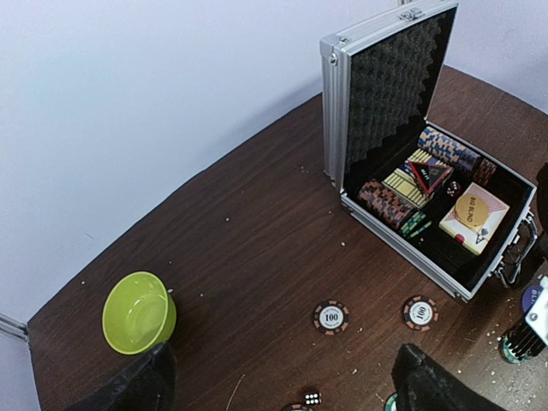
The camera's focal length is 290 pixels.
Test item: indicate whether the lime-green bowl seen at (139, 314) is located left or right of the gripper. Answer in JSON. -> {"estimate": "left"}
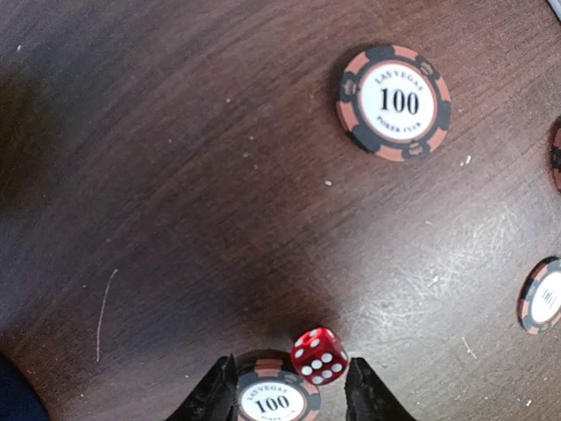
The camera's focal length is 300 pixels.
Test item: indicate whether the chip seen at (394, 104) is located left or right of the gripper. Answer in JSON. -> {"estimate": "right"}
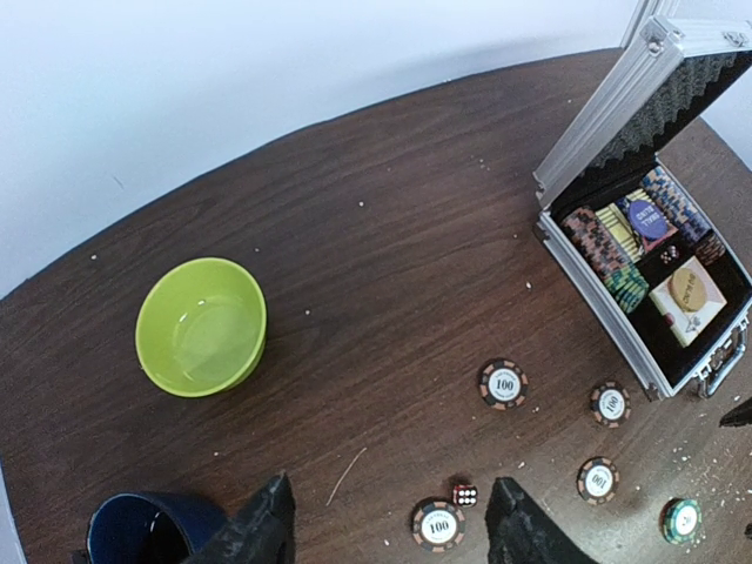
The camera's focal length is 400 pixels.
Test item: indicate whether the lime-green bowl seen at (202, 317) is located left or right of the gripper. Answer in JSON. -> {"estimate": "left"}
